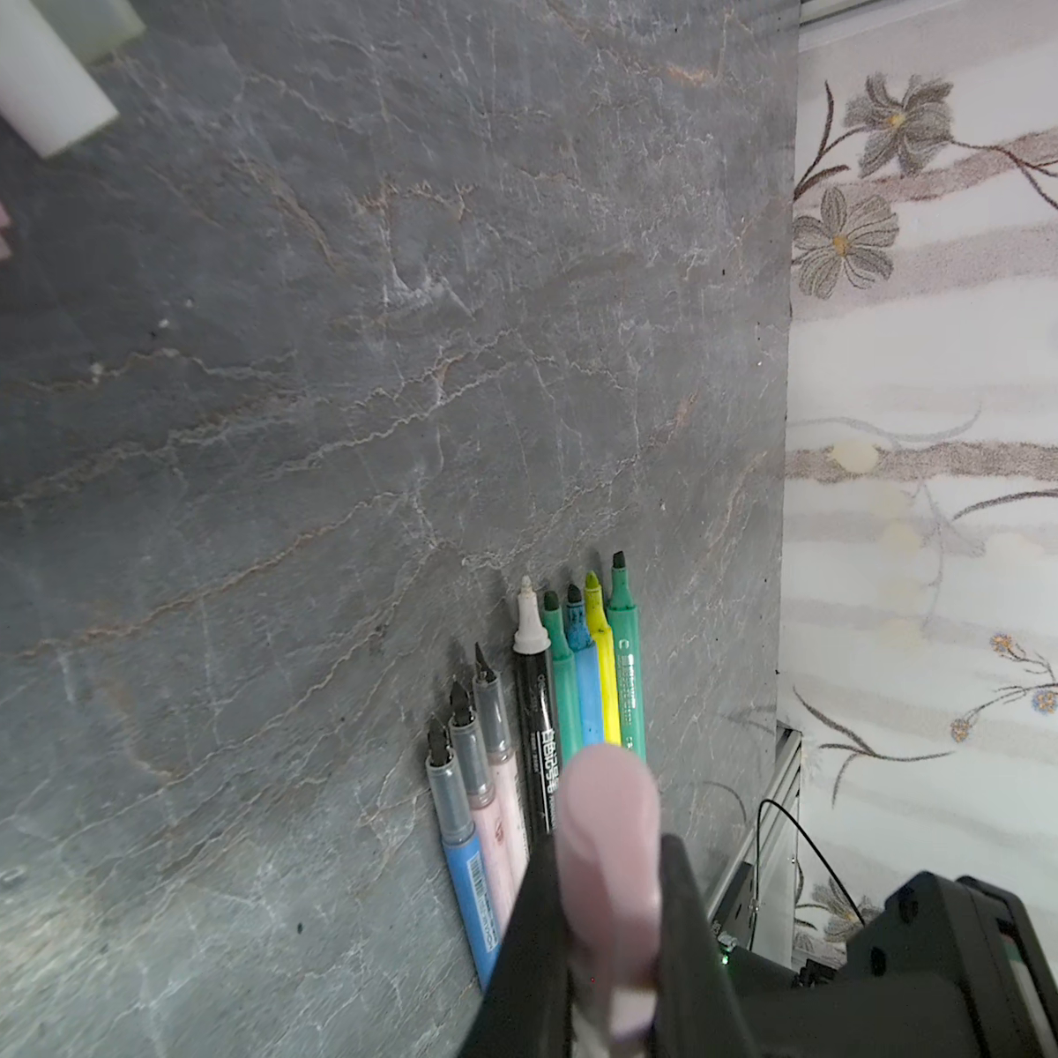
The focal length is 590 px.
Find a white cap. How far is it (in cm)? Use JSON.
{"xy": [532, 641], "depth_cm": 22.5}
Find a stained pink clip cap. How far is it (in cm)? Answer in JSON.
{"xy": [607, 787], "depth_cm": 6.6}
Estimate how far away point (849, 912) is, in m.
0.72
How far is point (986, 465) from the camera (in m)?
0.58
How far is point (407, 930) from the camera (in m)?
0.20
